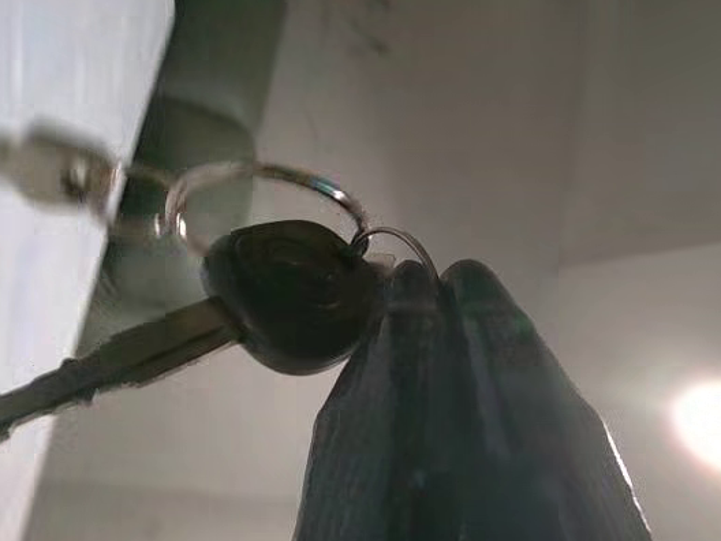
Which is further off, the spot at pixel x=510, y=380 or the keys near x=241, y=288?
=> The keys near x=241, y=288, I'd say.
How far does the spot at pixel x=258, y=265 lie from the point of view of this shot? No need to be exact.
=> That's 0.11 metres.
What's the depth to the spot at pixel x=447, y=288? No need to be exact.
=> Looks like 0.09 metres.
